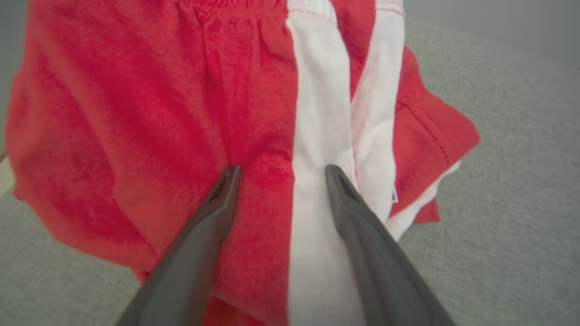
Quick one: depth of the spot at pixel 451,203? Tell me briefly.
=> About 11.7 cm from the camera.
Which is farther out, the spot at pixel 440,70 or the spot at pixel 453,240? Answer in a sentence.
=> The more distant is the spot at pixel 440,70.
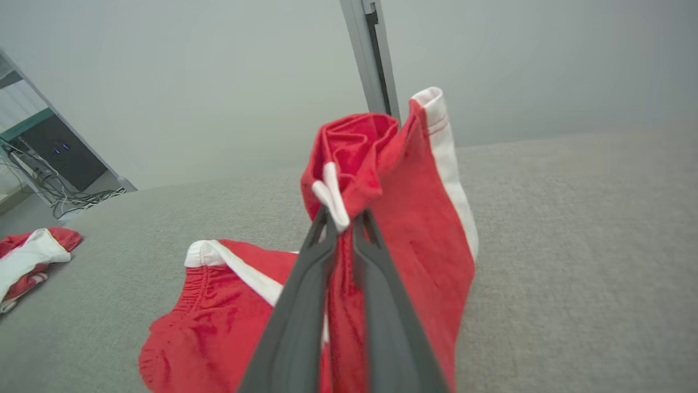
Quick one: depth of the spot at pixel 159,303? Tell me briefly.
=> About 24.2 cm from the camera.
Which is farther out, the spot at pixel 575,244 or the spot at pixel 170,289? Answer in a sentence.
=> The more distant is the spot at pixel 170,289.
